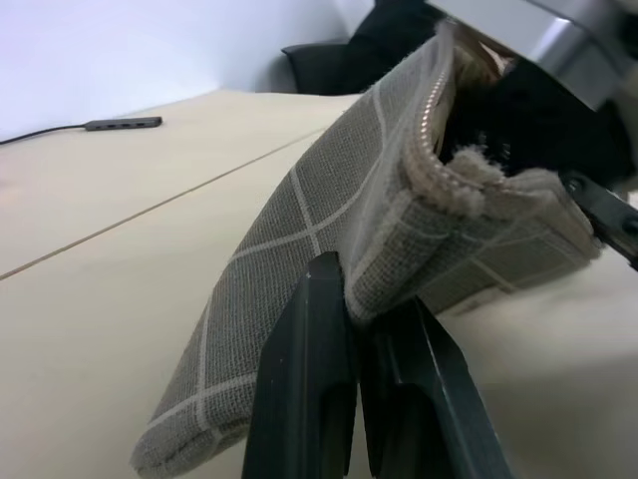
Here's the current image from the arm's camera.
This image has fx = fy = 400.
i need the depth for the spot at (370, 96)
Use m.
0.118 meters.
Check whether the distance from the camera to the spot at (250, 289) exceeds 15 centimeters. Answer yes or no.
No.
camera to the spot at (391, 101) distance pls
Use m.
0.110 meters.
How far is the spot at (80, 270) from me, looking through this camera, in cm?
25.8 centimeters.
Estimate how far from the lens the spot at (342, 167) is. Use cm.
11.6 centimeters.
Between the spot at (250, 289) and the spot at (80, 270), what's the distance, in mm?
204 millimeters.
